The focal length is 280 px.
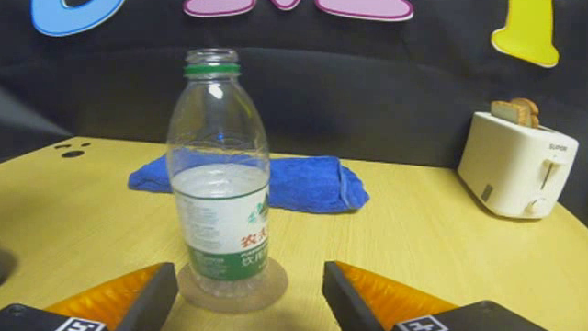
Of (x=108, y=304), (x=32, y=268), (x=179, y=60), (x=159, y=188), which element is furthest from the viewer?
(x=179, y=60)

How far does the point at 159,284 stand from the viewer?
108mm

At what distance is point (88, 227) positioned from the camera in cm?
25.8

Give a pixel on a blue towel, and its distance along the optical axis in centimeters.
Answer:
(302, 182), 40.5 centimeters

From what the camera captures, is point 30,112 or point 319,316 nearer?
point 319,316

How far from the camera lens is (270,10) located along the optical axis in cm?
39.9

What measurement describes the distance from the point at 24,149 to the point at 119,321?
29.29 inches

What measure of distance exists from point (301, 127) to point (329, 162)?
0.103 m

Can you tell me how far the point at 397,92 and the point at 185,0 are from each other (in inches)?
16.86

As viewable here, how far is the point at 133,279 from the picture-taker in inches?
4.20

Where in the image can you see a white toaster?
(514, 165)

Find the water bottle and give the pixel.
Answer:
(219, 177)

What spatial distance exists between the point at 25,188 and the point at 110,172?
0.606 feet

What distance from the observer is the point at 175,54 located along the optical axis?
44.9 centimetres

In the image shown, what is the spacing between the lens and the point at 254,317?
0.186 metres

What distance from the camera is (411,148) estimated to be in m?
0.542

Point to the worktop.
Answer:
(450, 257)

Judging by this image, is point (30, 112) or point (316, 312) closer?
point (316, 312)

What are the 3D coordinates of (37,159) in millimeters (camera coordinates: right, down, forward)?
(-584, -26, 427)

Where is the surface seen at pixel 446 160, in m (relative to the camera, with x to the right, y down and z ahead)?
(0.344, -0.017, 0.546)

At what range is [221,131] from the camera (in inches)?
6.00

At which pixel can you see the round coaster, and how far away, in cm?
[270, 290], 21.8 cm
